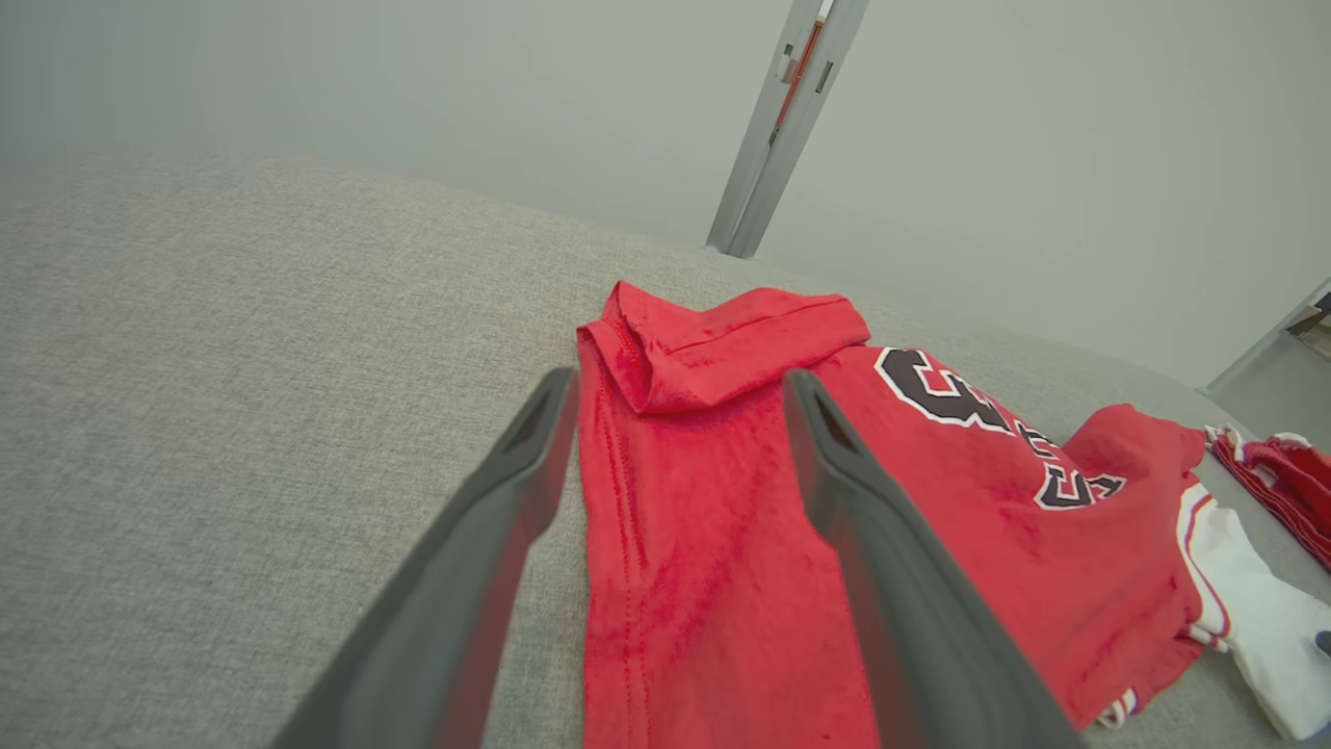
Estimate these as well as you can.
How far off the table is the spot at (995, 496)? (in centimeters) Approximately 1.7 cm.
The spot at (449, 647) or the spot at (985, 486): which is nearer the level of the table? The spot at (985, 486).
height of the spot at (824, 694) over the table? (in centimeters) Approximately 1.7 cm.
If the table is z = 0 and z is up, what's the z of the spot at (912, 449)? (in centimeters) Approximately 3.9 cm.
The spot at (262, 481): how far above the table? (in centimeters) Approximately 0.0 cm.
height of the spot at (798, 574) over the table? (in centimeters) Approximately 2.7 cm.
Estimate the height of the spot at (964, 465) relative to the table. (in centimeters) Approximately 2.8 cm.
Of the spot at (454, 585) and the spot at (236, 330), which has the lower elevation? The spot at (236, 330).
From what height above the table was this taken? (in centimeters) Approximately 16.5 cm.
